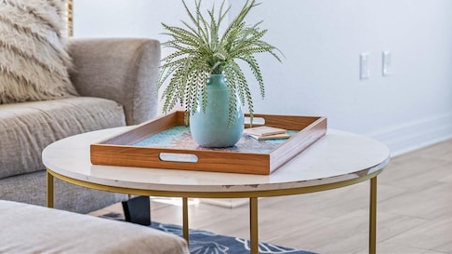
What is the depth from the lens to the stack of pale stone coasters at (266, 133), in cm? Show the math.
Edges: (243, 133), (286, 131)
Physical size across the view ~ 10.4 cm
Size in pixels = sqrt((286 - 243)**2 + (133 - 131)**2) = 43 px
Focal length ~ 860 px
Depth = focal length * physical size / size in pixels = 860 * 10.4 / 43 = 208.0 cm
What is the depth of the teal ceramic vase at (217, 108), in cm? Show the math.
Edges: (216, 74), (216, 148)
Physical size across the view ~ 16.7 cm
Size in pixels = 148 - 74 = 74 px
Depth = focal length * physical size / size in pixels = 860 * 16.7 / 74 = 194.1 cm
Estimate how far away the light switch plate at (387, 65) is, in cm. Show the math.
Edges: (386, 50), (386, 76)
Physical size across the view ~ 12.3 cm
Size in pixels = 76 - 50 = 26 px
Depth = focal length * physical size / size in pixels = 860 * 12.3 / 26 = 406.8 cm
